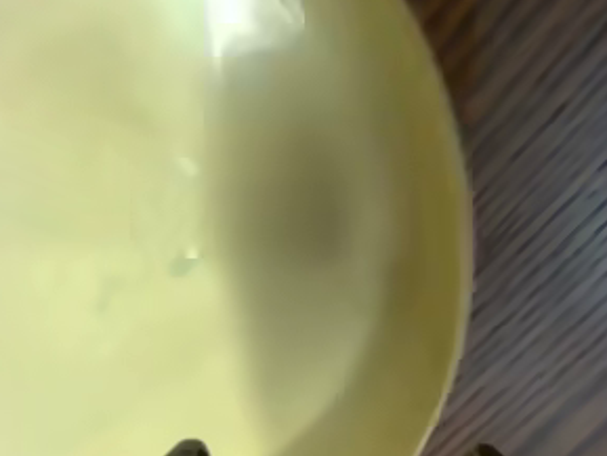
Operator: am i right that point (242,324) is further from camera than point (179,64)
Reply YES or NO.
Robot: YES.
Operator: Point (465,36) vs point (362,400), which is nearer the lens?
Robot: Point (465,36).
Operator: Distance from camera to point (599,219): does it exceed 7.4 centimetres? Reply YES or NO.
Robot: YES.
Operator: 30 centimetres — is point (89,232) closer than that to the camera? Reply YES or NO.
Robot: YES.
